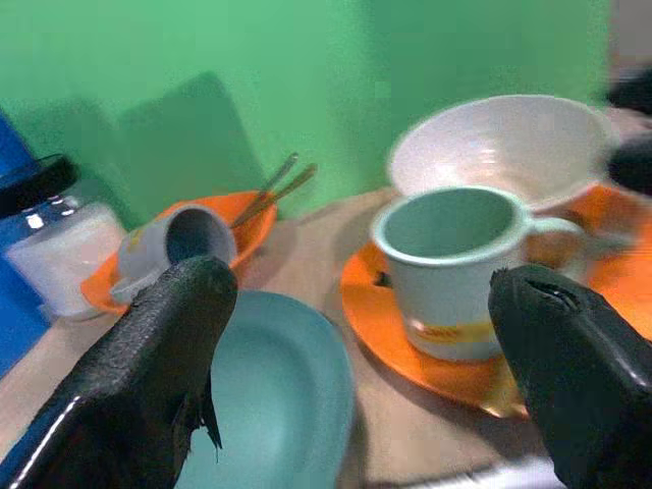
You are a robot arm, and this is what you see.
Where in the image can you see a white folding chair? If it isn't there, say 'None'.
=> None
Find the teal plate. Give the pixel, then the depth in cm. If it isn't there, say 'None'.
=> (274, 387), 27 cm
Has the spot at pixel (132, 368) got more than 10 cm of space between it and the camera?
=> no
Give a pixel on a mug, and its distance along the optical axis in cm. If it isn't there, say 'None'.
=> (459, 264), 21 cm
